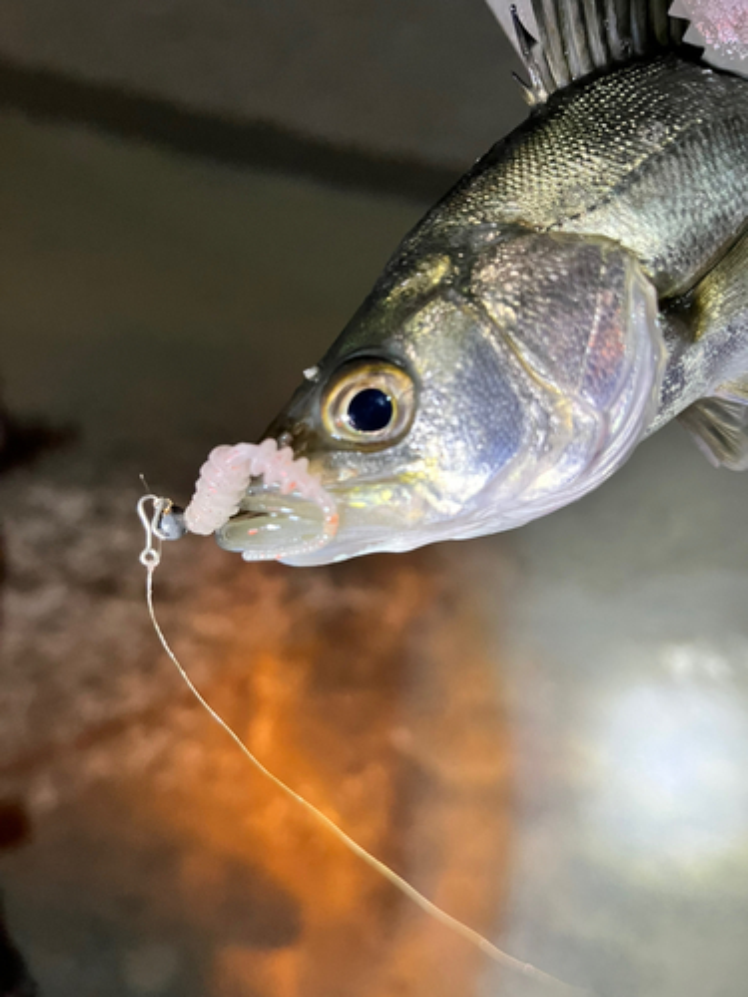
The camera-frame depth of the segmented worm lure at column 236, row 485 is 0.12 m.
